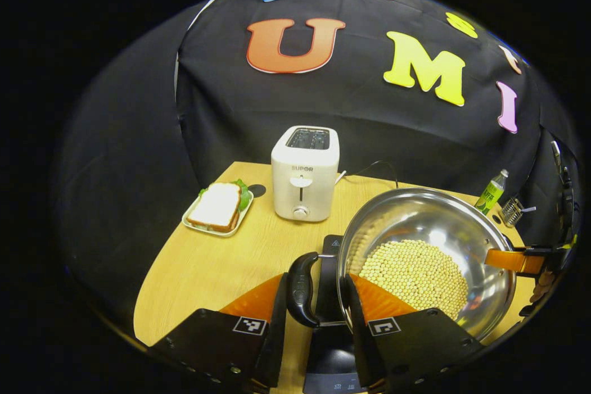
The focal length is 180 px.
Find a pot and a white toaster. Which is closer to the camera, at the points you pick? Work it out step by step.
Pot: at (415, 214), depth: about 23.0 cm
White toaster: at (305, 152), depth: about 28.2 cm
Compare the depths: 23.0 < 28.2
Answer: pot
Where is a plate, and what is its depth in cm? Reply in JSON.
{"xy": [193, 226], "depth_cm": 28.5}
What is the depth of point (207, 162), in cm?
55.9
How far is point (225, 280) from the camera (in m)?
0.230
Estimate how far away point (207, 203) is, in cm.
30.8
